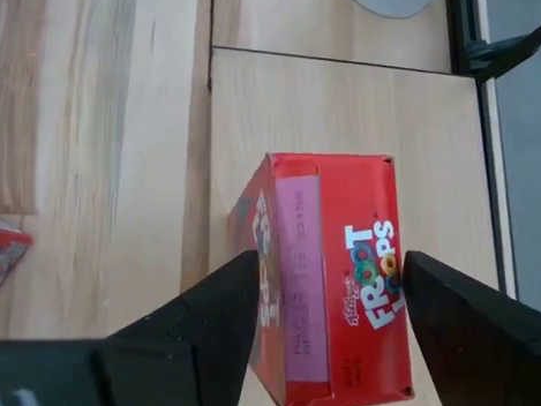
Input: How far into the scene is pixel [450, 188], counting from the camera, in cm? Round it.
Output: Maybe 25cm.
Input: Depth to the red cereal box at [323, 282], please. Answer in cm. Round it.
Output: It's roughly 9cm from the lens.
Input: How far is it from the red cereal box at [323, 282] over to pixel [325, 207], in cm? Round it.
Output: Close to 2cm.
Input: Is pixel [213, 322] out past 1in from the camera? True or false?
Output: true
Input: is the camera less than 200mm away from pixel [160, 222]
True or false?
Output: false
